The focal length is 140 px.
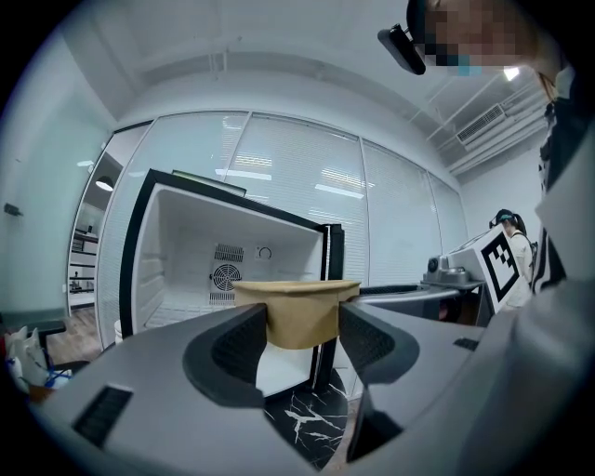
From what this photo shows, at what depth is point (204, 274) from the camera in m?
0.358

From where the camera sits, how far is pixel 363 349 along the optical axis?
0.061m

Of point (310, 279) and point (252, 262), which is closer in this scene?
point (310, 279)

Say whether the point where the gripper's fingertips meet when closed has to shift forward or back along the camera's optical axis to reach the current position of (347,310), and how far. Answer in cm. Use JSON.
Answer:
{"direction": "back", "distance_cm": 2.8}

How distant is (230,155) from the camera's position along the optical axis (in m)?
0.882

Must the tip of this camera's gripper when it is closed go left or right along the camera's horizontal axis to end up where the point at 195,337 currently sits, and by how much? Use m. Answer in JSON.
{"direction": "left", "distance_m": 0.044}

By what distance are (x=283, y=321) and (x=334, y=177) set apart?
1.121m

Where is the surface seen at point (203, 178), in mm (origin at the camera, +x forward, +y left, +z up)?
(241, 196, 119)

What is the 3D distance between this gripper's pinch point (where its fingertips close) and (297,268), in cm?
30.7

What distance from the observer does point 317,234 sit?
14.69 inches

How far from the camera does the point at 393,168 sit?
122.6 cm

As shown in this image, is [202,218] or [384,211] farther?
[384,211]

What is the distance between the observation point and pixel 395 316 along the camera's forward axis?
0.056 m

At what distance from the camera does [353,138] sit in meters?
1.184

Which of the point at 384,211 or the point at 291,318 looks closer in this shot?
the point at 291,318

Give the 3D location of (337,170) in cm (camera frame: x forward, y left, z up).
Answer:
(105.1, -30.4, 53.9)

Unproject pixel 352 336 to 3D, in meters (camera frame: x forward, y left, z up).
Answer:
(0.072, -0.033, -0.061)

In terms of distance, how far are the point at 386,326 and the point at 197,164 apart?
4.067 ft

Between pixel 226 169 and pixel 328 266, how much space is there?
0.946 metres

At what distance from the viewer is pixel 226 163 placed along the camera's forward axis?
0.866 meters

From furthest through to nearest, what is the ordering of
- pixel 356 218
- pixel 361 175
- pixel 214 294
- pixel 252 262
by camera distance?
pixel 361 175 > pixel 356 218 > pixel 252 262 > pixel 214 294

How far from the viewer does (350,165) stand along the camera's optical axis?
109.7 centimetres

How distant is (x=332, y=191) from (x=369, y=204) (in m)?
0.333

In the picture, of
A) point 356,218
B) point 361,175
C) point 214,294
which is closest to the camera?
point 214,294

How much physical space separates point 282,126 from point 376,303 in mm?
1411

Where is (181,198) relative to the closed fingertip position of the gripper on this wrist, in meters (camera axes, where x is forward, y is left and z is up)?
(0.084, 0.209, 0.120)

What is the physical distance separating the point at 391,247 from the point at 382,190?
51.8 cm
